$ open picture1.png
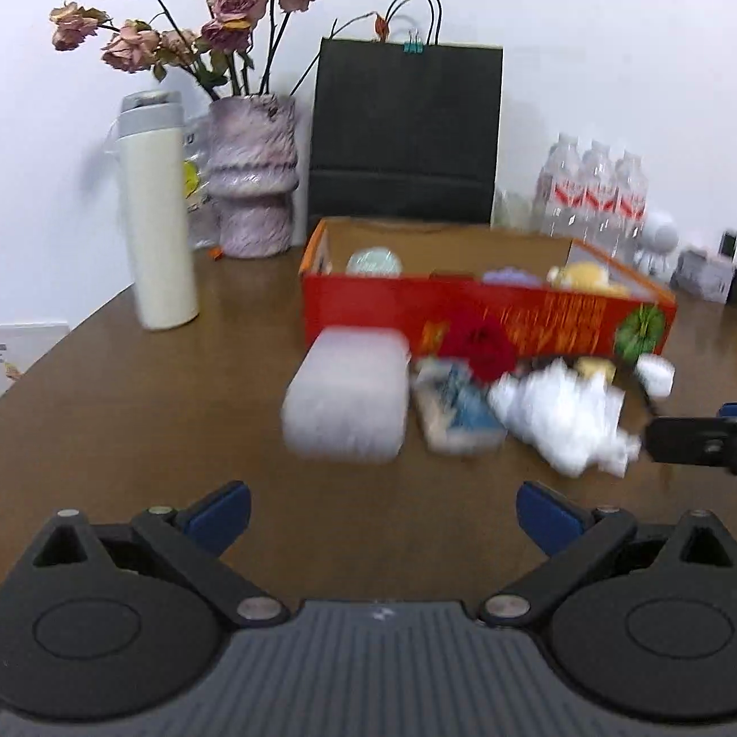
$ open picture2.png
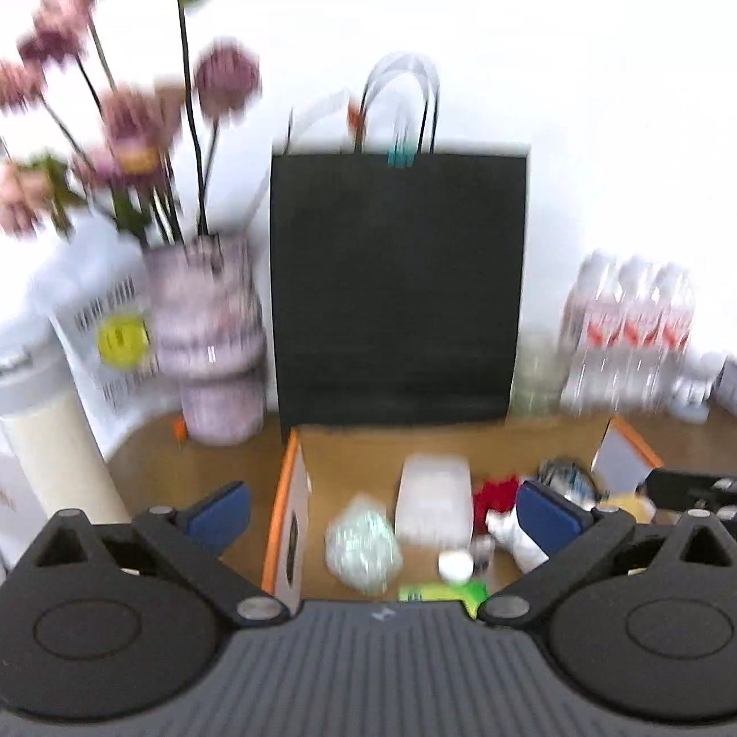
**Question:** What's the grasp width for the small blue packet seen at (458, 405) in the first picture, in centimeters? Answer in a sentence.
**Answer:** A gripper closing on the small blue packet seen at (458, 405) in the first picture needs an opening of about 4.1 cm.

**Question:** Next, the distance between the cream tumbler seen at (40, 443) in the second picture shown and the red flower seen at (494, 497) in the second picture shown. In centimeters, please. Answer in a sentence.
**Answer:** The 3D distance between the cream tumbler seen at (40, 443) in the second picture shown and the red flower seen at (494, 497) in the second picture shown comes to 33.5 cm.

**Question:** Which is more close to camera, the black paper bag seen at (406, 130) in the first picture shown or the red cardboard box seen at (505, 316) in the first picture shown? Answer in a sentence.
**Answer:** Checking the black paper bag seen at (406, 130) in the first picture shown against the red cardboard box seen at (505, 316) in the first picture shown, the one with less depth is the red cardboard box.

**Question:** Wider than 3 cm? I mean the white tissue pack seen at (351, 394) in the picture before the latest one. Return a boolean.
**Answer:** True

